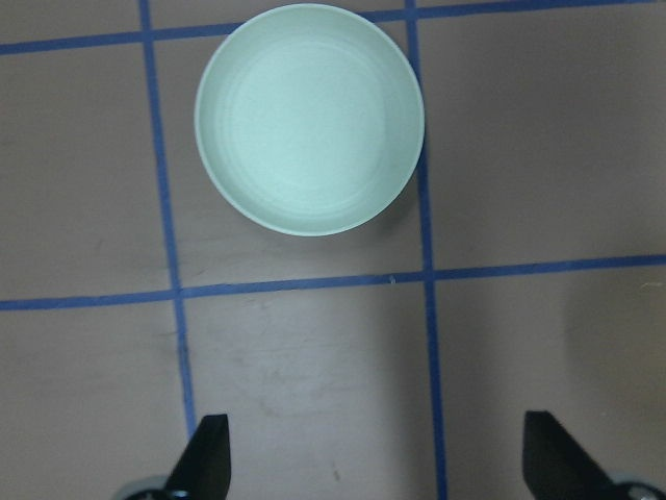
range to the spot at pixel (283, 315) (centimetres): 46.6
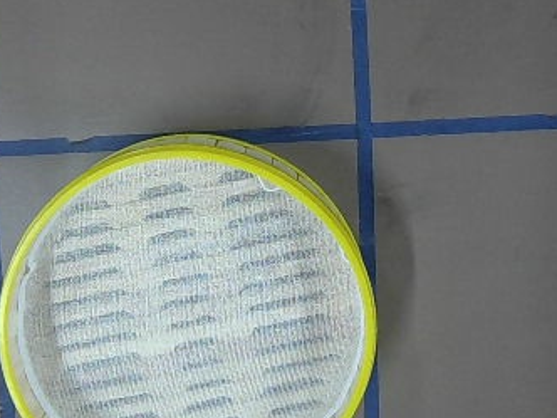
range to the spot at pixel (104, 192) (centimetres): 47.8
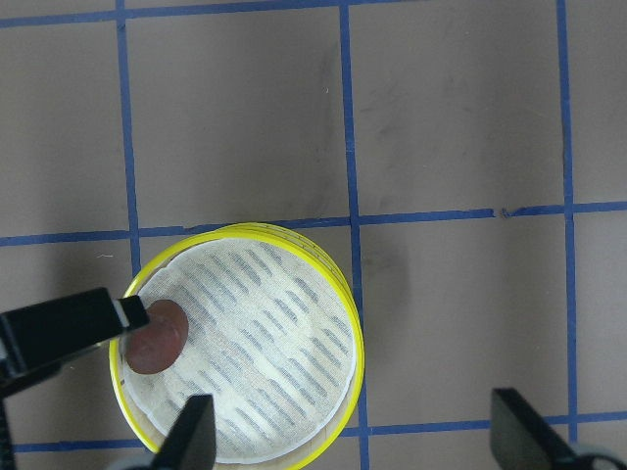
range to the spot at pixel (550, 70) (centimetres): 49.5
